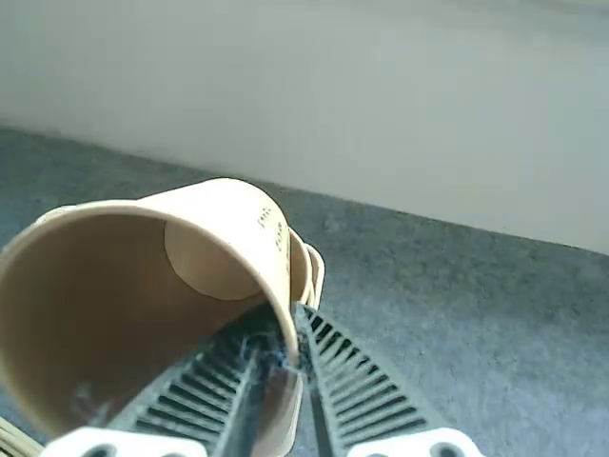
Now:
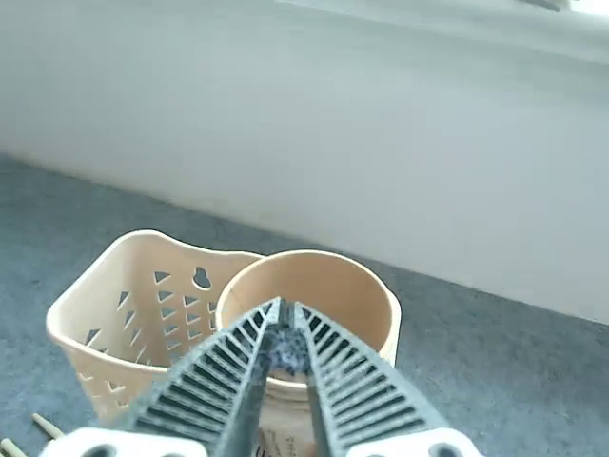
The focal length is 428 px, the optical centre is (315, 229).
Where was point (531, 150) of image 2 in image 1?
[469, 81]
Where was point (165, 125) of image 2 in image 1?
[90, 65]
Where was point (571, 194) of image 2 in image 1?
[508, 124]
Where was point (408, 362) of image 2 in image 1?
[357, 292]
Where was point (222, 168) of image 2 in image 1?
[159, 109]
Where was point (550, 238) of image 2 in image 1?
[489, 166]
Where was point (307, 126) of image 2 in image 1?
[243, 62]
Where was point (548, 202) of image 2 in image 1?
[487, 132]
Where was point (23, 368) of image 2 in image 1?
out of view
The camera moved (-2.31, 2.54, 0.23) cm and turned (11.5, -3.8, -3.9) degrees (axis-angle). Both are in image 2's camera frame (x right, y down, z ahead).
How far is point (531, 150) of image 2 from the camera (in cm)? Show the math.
Match in image 1: (469, 81)
Lens distortion: small
With the camera's turn undone = (469, 81) rotated by (-11.5, 3.8, 3.9) degrees = (501, 181)
Shift in y = 181 - 150 = 31 px
Pixels from centre = 181 - 229 = -48 px
Depth = (focal length * move down - pixels from centre * move ahead) / shift = (428 * 2.54 - (-48) * 0.23) / 31 = (1087.12 - (-11.04)) / 31 = 1098.16 / 31 = 35.4 cm
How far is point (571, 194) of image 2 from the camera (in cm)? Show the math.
Match in image 1: (508, 124)
Lens distortion: small
With the camera's turn undone = (508, 124) rotated by (-11.5, 3.8, 3.9) degrees = (542, 224)
Shift in y = 224 - 194 = 30 px
Pixels from centre = 224 - 229 = -5 px
Depth = (focal length * move down - pixels from centre * move ahead) / shift = (428 * 2.54 - (-5) * 0.23) / 30 = (1087.12 - (-1.15)) / 30 = 1088.27 / 30 = 36.3 cm
